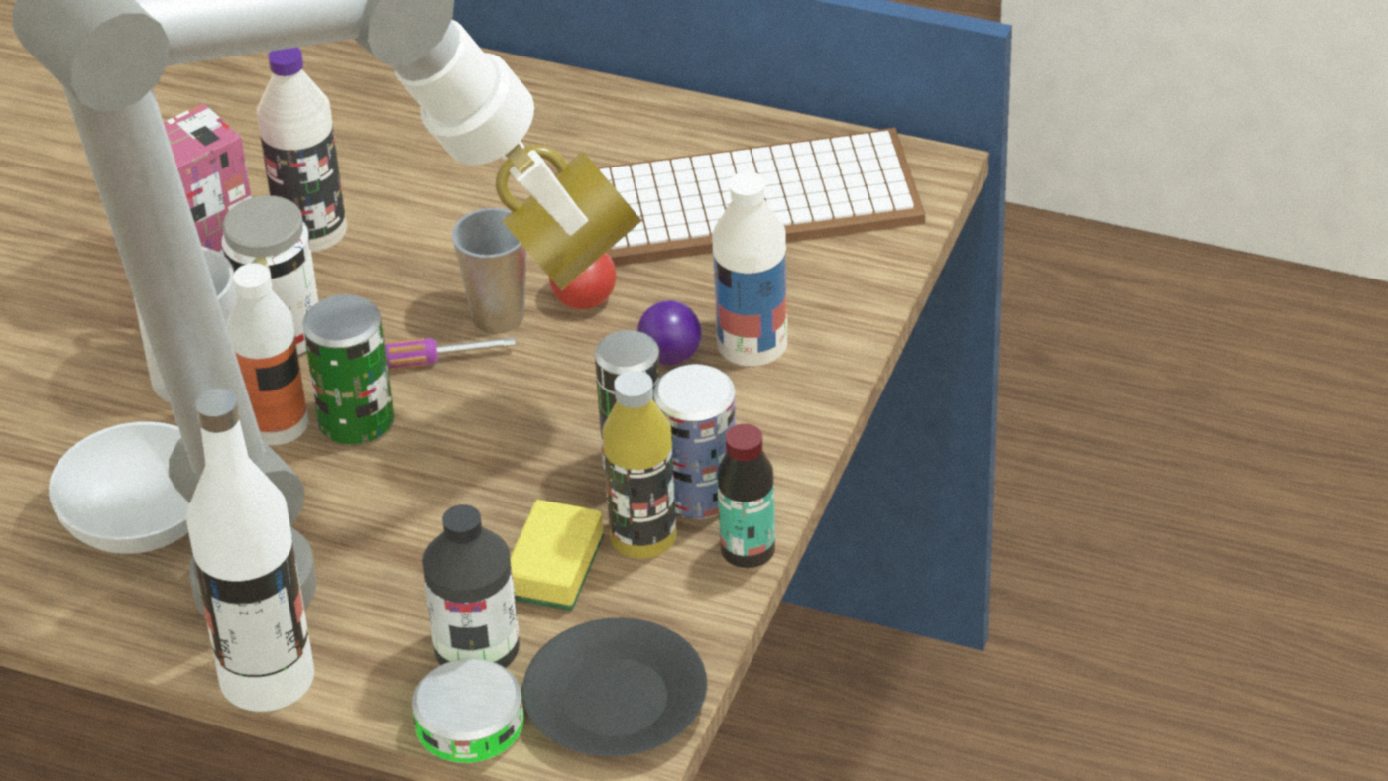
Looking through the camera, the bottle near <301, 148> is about 2.91 metres away.
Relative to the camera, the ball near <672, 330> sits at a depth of 2.83 metres.
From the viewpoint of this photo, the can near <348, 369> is 2.74 metres away.
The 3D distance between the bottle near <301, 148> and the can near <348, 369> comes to 0.27 metres.
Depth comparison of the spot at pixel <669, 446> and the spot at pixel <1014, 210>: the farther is the spot at pixel <1014, 210>.
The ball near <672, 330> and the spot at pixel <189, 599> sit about 0.48 metres from each other.
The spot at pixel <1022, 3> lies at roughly 3.89 metres from the camera.
